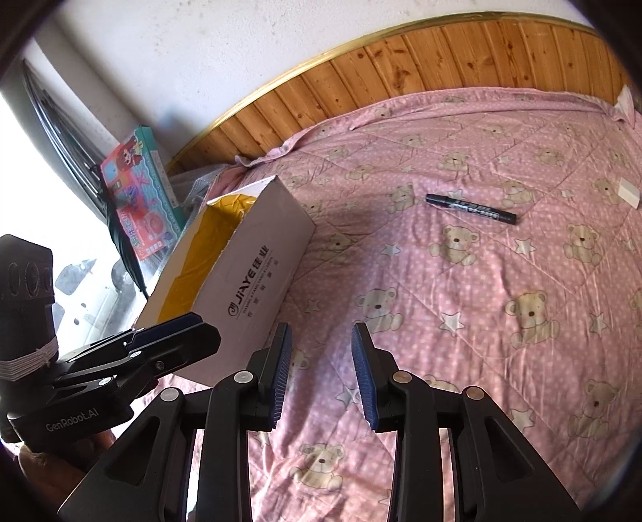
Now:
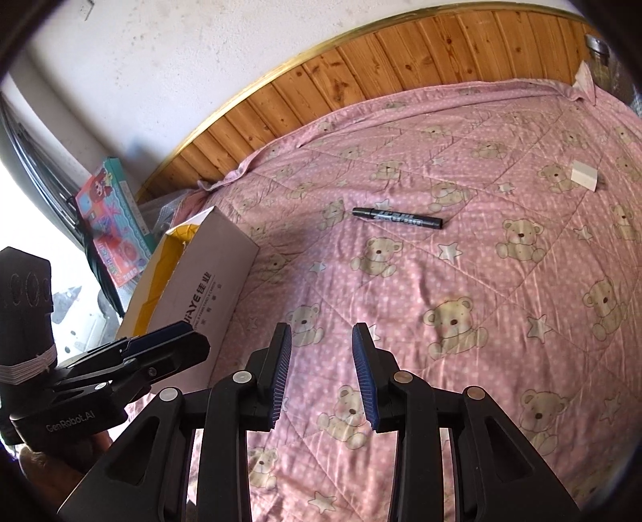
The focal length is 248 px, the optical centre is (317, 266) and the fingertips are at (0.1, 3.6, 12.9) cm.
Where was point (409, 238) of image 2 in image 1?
[486, 230]
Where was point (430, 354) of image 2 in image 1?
[512, 343]
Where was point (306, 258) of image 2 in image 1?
[375, 240]
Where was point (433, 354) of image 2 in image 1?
[515, 343]
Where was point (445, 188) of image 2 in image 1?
[515, 186]
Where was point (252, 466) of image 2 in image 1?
[309, 465]
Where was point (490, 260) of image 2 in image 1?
[558, 259]
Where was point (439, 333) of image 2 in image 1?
[519, 323]
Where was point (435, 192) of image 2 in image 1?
[507, 189]
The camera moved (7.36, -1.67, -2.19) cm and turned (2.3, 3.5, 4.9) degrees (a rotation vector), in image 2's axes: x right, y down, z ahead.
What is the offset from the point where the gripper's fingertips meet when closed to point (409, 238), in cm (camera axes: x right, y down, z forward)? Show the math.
Match in image 1: (486, 230)
Lens distortion: too large to triangulate
Depth ≈ 28.2 cm
Right of the camera ≈ 11.1 cm
Down from the camera ≈ -3.3 cm
From the fingertips = (right, down, depth) - fingertips = (11.1, -3.3, 28.2) - (0.1, 3.6, 12.9) = (11.0, -6.9, 15.3) cm
Would the fingertips close on that exact spot? no
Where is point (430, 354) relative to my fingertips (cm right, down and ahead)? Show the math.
Match in image 1: (512, 343)
Lens distortion: too large to triangulate
Depth ≈ 19.9 cm
Right of the camera ≈ 10.3 cm
Down from the camera ≈ 8.0 cm
From the fingertips = (right, down, depth) - fingertips = (10.3, 8.0, 19.9) - (0.1, 3.6, 12.9) = (10.2, 4.4, 7.0) cm
Would the fingertips close on that exact spot? no
